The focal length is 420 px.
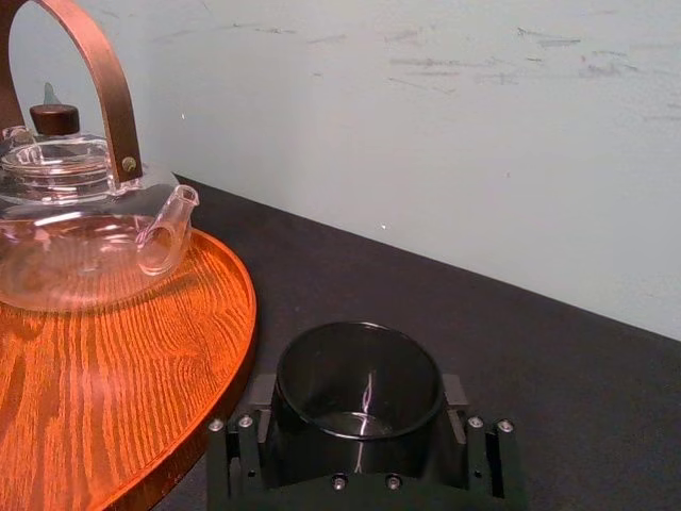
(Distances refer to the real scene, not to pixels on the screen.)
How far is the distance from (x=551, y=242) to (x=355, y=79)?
223 mm

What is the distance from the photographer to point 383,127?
1.266 feet

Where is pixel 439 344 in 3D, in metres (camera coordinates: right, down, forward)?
(0.066, 0.056, 0.286)

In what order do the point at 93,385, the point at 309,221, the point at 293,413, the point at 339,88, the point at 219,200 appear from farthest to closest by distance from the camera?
the point at 219,200, the point at 309,221, the point at 339,88, the point at 93,385, the point at 293,413

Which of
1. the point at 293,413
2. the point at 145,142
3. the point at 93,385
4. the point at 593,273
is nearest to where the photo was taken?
the point at 293,413

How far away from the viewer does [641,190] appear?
11.64 inches

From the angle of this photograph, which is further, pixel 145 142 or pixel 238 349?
pixel 145 142

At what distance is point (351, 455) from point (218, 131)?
448 mm

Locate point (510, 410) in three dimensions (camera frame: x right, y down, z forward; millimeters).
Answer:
(95, 84, 236)

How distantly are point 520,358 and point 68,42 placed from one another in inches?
28.71

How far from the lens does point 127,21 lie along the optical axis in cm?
52.3

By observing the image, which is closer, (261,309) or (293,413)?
(293,413)

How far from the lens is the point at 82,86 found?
634 mm

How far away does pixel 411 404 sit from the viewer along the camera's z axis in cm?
18.6

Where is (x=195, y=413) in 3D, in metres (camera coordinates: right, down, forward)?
(-0.076, 0.079, 0.216)

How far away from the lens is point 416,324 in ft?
0.998

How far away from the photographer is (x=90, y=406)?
0.216 meters

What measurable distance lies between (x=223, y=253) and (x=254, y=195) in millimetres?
177

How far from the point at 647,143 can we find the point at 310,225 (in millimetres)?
299

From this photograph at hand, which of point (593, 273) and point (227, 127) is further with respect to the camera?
point (227, 127)

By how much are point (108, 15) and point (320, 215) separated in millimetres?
397

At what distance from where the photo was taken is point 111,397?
221 mm

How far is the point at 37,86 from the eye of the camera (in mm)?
710
